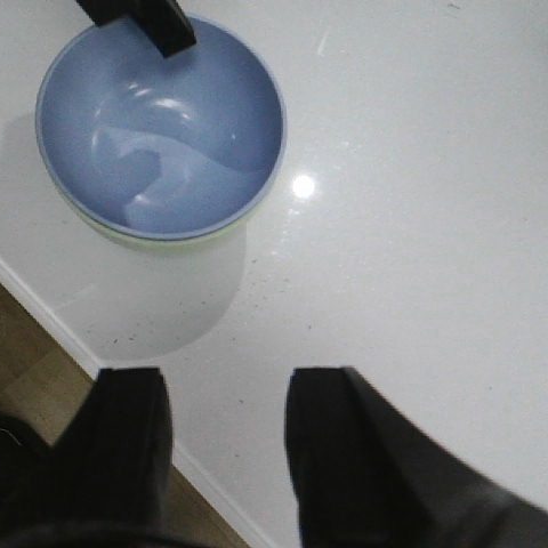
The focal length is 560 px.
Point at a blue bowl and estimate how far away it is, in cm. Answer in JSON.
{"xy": [162, 147], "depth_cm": 36.0}
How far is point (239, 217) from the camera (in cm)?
29.2
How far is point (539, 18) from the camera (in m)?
0.459
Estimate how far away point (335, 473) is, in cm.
8.7
